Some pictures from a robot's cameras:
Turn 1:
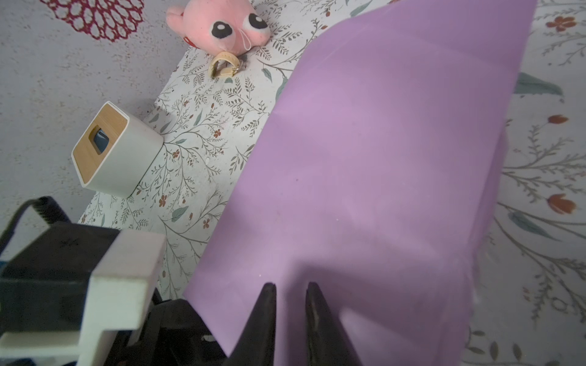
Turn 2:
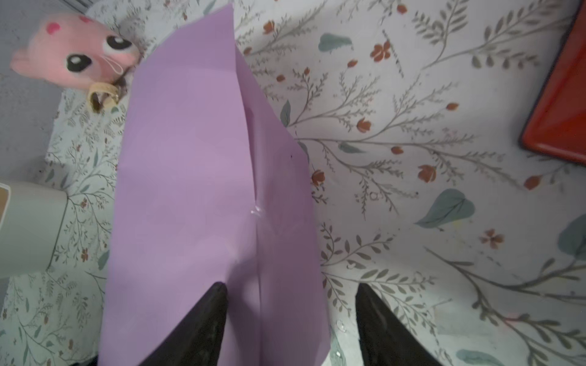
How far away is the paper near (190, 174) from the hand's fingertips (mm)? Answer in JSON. {"value_mm": 78}
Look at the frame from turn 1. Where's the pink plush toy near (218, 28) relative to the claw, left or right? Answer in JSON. {"value": "left"}
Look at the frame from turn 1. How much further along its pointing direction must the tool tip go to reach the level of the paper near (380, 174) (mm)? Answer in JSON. {"value_mm": 26}
